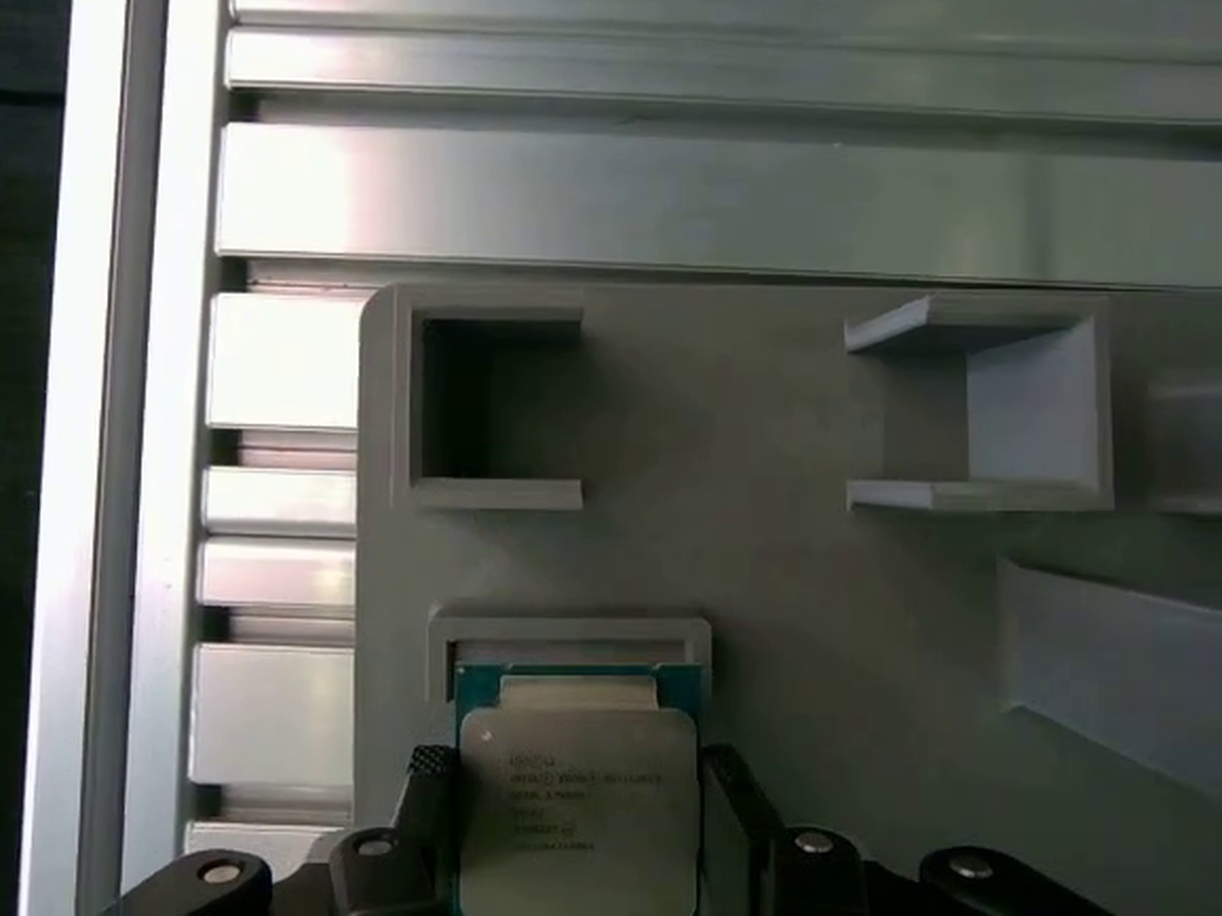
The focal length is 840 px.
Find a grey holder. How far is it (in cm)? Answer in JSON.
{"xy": [1014, 361], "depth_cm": 16.6}
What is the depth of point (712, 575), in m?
0.181
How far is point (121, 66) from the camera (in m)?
0.191
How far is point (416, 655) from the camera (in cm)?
17.9
